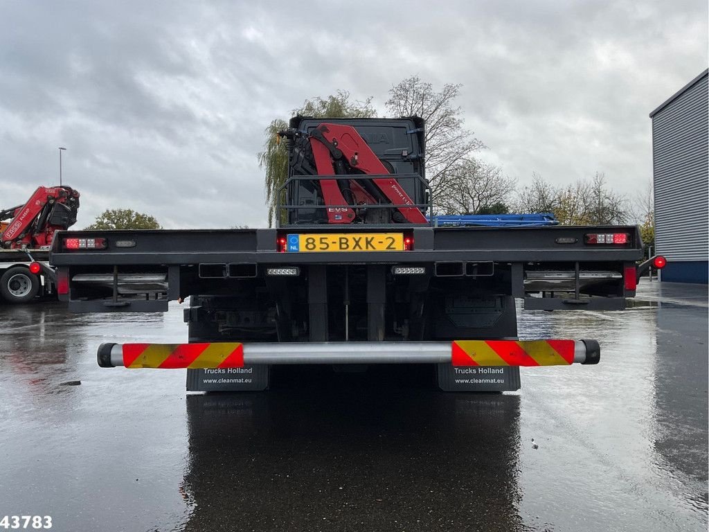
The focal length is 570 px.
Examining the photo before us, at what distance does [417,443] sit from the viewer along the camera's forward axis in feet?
14.4

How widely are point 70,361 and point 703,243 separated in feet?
87.0

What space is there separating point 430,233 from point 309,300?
3.42ft

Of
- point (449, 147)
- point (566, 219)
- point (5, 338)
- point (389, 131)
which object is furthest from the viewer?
point (566, 219)

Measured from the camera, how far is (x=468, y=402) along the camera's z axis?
5.46 m

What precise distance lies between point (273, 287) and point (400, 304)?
1.29 metres

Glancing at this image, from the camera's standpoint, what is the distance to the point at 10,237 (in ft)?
60.1

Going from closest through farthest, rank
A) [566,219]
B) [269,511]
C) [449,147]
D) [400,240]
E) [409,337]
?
[269,511] < [400,240] < [409,337] < [449,147] < [566,219]

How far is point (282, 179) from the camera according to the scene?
2723 cm

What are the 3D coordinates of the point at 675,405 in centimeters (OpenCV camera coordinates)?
(312, 135, 552)

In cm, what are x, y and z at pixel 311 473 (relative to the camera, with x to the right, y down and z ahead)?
(-29, 139, 382)

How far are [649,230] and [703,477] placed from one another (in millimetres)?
42156

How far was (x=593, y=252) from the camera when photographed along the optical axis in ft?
12.6

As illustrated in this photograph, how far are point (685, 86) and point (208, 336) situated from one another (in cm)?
2739

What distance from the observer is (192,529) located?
3.09m

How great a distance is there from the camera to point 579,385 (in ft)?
20.7

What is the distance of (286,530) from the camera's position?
3.05 meters

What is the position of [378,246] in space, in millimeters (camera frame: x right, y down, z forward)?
(161, -128, 3830)

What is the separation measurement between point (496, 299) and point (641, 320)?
9228 mm

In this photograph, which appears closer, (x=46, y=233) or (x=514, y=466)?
(x=514, y=466)

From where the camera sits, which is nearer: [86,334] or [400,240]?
[400,240]

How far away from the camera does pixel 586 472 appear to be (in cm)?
384

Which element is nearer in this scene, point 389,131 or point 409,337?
point 409,337
